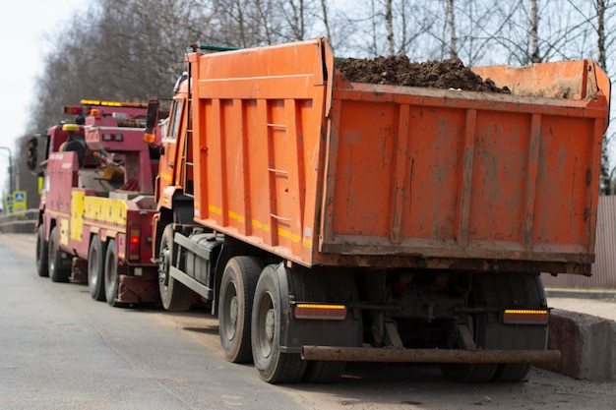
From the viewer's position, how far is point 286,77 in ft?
30.7

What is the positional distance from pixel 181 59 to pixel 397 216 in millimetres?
24347

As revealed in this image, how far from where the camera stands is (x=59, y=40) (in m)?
70.9

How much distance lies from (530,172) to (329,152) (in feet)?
5.66

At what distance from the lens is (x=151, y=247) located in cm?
1511

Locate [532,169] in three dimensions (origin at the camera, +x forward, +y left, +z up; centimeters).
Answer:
(894, -182, 29)

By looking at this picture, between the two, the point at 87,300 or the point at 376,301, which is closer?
the point at 376,301

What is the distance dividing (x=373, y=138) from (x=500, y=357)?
2.22 m

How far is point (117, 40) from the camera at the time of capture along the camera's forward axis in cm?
4706

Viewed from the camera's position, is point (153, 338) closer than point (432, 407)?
No

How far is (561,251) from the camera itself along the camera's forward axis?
9070 mm

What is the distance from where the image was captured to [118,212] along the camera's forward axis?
15422mm

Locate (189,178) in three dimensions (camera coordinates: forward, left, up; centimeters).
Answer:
(1305, 141, 31)

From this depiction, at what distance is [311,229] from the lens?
336 inches

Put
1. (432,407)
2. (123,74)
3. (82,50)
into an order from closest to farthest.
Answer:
(432,407)
(123,74)
(82,50)

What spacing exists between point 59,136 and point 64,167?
148 centimetres

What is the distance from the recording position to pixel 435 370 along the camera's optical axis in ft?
36.4

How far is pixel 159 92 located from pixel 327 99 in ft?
101

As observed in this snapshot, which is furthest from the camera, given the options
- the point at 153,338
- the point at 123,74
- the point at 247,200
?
the point at 123,74

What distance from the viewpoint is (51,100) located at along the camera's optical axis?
72.5 m

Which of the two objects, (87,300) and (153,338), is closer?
(153,338)

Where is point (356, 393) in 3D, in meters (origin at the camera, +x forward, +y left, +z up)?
(9.34, -0.41, -1.60)

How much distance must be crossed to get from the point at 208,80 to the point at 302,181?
3357 mm
